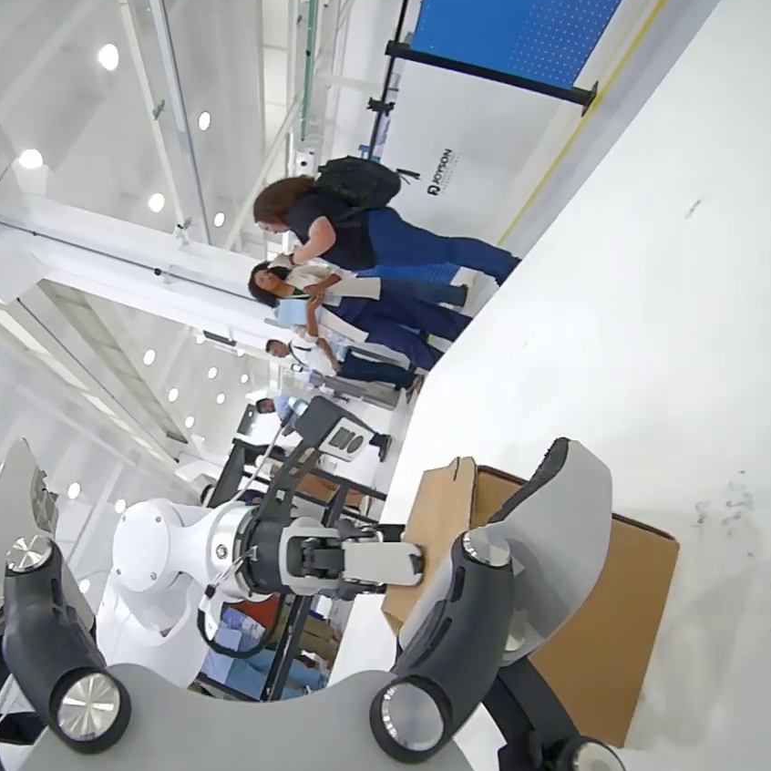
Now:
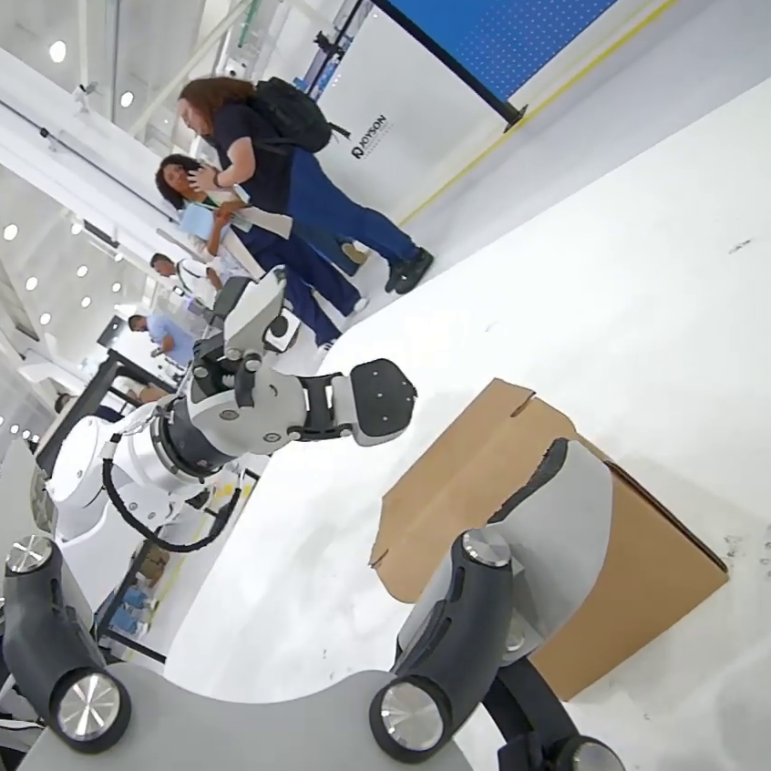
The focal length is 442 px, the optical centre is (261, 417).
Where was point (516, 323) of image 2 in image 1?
[551, 339]
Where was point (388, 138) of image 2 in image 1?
[460, 167]
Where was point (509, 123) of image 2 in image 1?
[585, 105]
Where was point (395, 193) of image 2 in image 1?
[486, 213]
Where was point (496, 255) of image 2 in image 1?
[531, 272]
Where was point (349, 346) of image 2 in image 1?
[432, 391]
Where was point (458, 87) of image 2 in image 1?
[512, 95]
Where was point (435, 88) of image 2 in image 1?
[488, 106]
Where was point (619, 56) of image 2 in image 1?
[671, 0]
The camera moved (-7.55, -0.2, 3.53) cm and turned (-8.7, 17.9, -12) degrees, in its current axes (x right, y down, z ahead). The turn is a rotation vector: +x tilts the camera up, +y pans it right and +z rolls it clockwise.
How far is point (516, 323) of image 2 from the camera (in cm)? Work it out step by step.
In image 1: (551, 339)
Lens distortion: too large to triangulate
Depth ≈ 34.5 cm
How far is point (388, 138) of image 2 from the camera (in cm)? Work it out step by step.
In image 1: (460, 167)
Lens distortion: too large to triangulate
Depth ≈ 296.7 cm
